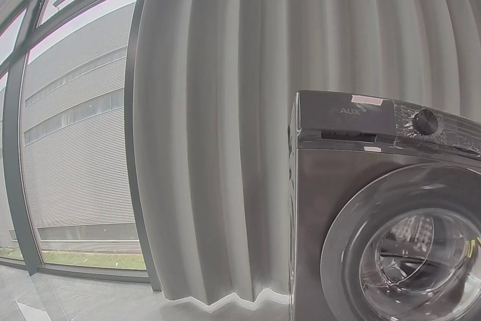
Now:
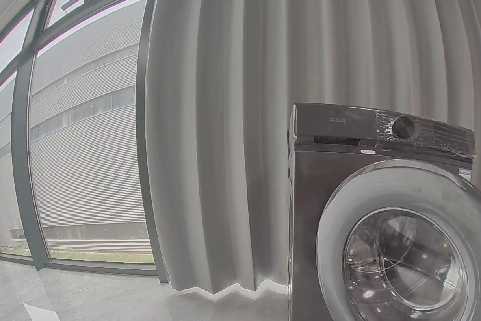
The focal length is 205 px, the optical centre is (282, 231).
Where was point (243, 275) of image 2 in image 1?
[240, 284]
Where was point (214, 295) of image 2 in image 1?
[209, 306]
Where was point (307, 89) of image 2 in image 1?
[309, 84]
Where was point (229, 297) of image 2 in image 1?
[225, 308]
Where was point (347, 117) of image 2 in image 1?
[360, 108]
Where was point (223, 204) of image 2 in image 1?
[218, 208]
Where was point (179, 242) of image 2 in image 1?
[172, 249]
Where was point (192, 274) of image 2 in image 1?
[185, 283]
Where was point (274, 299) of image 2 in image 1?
[274, 311]
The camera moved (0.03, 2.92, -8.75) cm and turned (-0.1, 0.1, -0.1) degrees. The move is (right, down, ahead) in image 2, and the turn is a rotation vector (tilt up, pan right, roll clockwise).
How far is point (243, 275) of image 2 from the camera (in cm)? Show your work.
In image 1: (240, 284)
Lens distortion: small
With the camera's turn undone = (240, 284) rotated by (0.1, -0.1, 0.1) degrees = (240, 284)
Shift in y = 284 - 275 = 9 px, too small to triangulate
Estimated depth: about 109.8 cm
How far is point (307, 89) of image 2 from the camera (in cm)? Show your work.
In image 1: (309, 84)
Lens distortion: too large to triangulate
Estimated depth: about 81.8 cm
